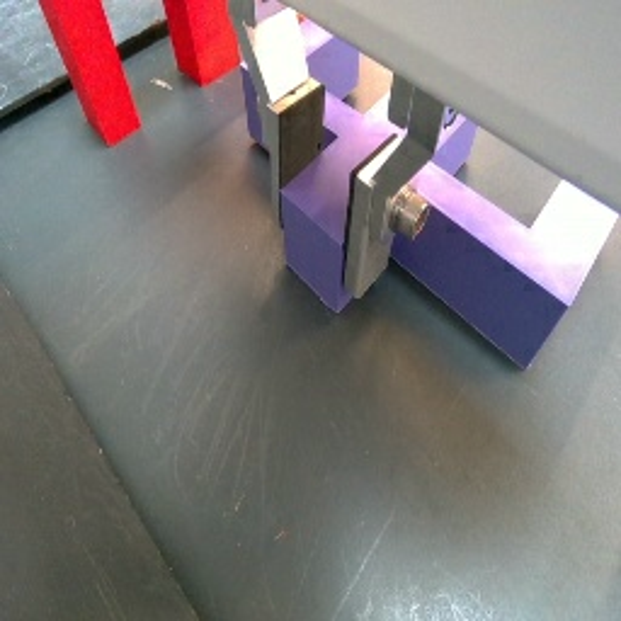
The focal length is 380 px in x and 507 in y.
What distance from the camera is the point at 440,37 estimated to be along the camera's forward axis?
64mm

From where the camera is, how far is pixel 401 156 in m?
0.121

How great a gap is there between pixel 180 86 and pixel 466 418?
21.7 cm

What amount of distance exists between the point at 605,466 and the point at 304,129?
0.445 ft

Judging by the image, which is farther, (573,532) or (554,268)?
(554,268)

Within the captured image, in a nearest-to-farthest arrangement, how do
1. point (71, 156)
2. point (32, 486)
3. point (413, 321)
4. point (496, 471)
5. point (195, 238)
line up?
point (32, 486)
point (496, 471)
point (413, 321)
point (195, 238)
point (71, 156)

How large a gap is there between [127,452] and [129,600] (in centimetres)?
4.4

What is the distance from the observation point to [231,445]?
0.421ft

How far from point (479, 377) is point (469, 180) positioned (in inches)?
3.38

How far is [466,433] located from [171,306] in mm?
118

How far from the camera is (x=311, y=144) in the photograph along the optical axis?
155mm

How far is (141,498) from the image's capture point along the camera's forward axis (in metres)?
0.121

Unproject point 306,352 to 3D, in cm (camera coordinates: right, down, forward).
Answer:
(0.1, 1.1, 14.4)

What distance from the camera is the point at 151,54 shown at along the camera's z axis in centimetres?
25.6

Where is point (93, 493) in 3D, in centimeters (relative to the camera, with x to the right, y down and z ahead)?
(-5.9, 3.8, 10.6)

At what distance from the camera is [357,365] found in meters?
0.141

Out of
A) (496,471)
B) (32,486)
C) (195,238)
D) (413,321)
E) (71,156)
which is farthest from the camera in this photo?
(71,156)

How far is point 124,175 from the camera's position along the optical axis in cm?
19.6

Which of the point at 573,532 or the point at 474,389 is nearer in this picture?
the point at 573,532

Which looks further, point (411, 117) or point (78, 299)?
point (78, 299)

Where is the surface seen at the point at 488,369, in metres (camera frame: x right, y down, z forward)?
(0.068, 0.016, 0.139)

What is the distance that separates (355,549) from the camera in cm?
11.2

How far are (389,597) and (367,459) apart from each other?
0.031 m
